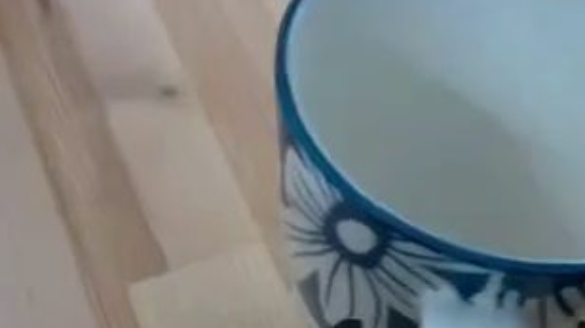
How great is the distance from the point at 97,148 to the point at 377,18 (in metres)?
0.14

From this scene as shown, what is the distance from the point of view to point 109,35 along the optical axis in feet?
0.88

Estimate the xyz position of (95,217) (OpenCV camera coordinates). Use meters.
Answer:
(-0.062, 0.018, 0.213)

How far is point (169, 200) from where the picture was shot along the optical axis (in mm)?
218

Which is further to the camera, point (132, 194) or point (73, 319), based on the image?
point (132, 194)

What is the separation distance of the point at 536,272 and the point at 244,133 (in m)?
0.17

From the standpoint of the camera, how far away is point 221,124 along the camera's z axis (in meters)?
0.24

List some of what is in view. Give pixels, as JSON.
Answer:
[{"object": "blue-flowered white mug", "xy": [496, 217]}]

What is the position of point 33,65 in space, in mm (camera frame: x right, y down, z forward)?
(-93, -35, 255)

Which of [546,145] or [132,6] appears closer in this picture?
[546,145]

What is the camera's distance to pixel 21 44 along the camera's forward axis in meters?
0.26

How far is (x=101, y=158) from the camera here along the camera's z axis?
9.00 inches

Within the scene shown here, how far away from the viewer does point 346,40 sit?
0.12 metres

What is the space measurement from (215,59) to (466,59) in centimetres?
14.9

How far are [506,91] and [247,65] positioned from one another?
147mm

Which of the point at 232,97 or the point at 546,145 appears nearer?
the point at 546,145

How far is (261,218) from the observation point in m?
0.21

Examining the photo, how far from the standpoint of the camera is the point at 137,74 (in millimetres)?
254
